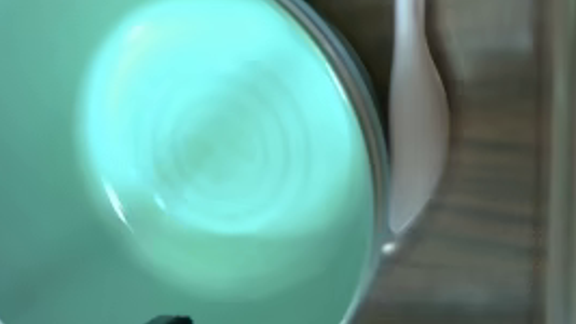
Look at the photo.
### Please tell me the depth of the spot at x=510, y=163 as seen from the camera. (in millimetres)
204 millimetres

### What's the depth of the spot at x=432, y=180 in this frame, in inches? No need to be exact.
8 inches

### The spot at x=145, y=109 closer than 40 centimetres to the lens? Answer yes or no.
yes

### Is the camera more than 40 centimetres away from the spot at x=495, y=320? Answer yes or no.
no

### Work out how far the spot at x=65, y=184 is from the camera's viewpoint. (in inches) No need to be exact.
9 inches

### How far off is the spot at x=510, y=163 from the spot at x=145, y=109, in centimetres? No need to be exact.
11 centimetres

